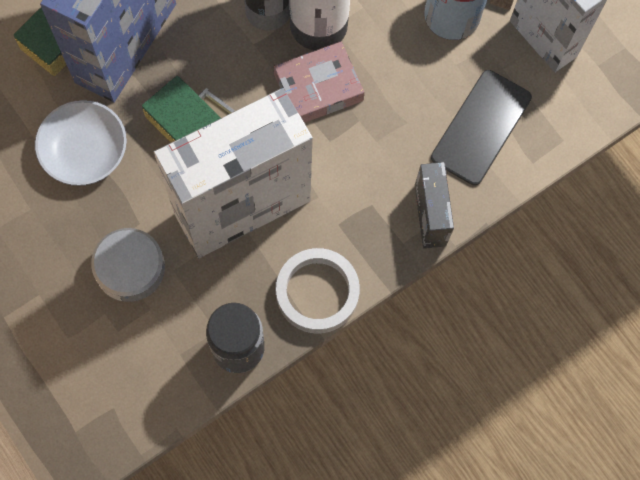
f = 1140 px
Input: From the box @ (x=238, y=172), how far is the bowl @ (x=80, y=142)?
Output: 0.3 meters
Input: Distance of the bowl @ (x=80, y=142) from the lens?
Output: 1.4 meters
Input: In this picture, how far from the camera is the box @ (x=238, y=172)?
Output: 1.2 meters
